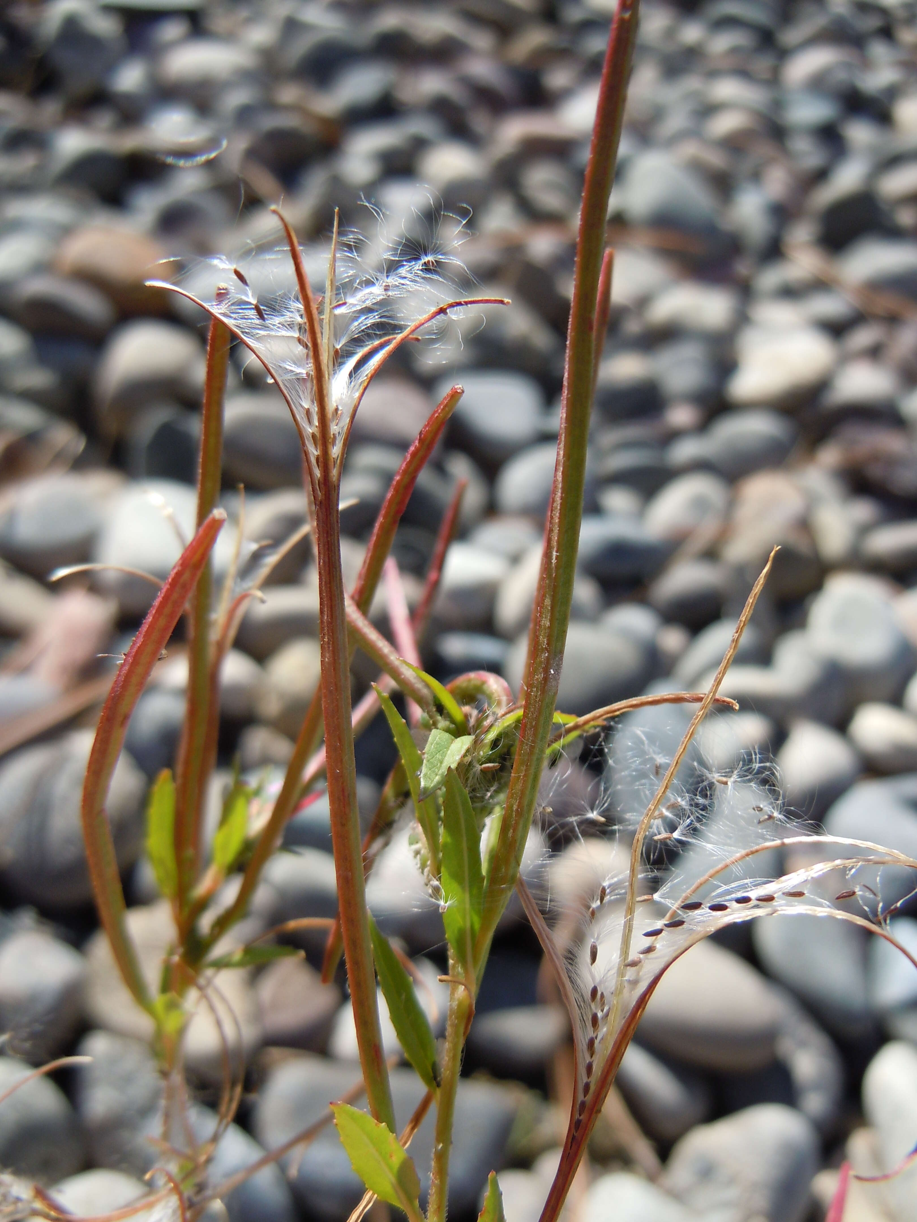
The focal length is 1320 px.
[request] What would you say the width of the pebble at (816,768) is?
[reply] 1.5 cm.
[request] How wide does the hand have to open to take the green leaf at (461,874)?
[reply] 0.3 cm.
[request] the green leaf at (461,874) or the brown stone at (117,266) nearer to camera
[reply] The green leaf.
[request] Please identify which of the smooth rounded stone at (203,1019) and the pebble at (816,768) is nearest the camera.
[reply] The smooth rounded stone.
